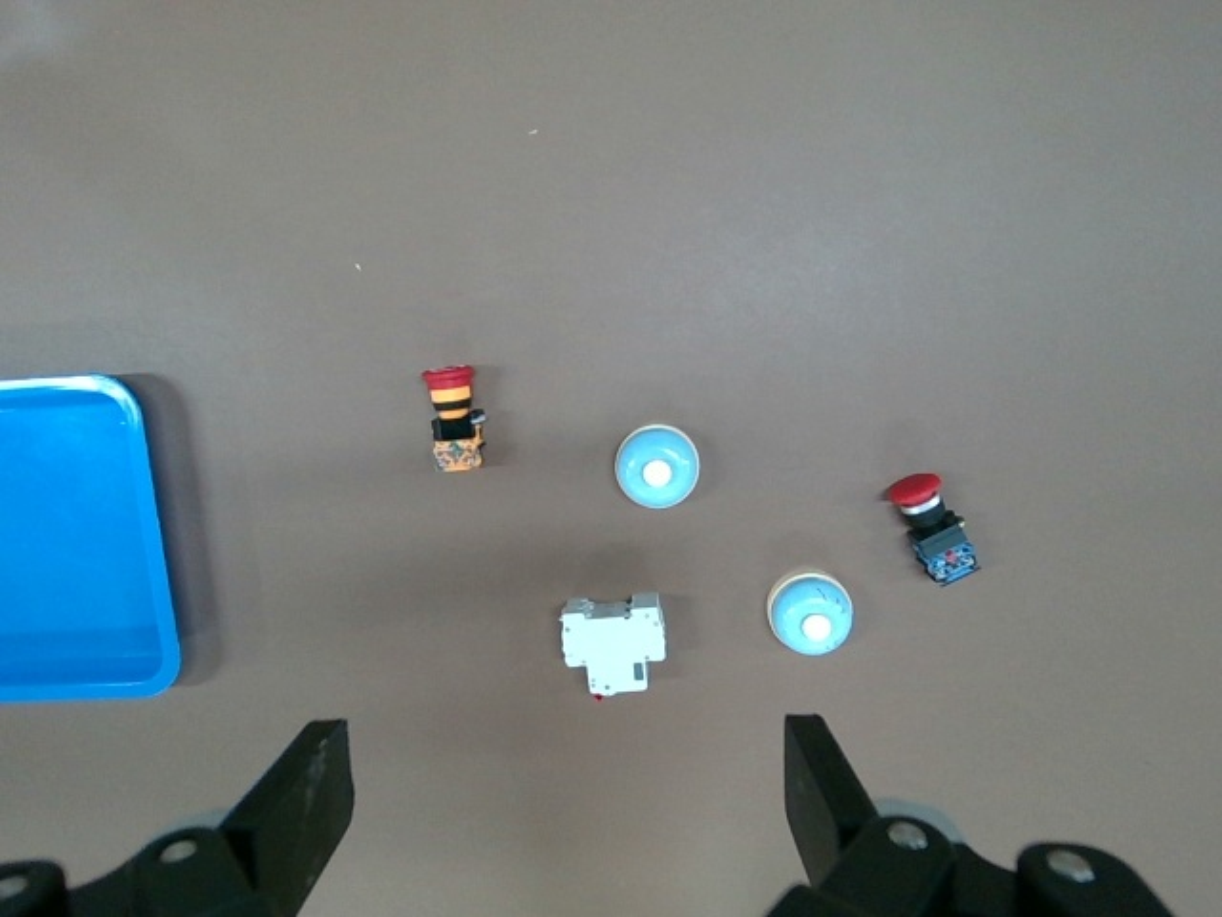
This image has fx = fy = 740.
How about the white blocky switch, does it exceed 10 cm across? no
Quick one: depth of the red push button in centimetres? 53.7
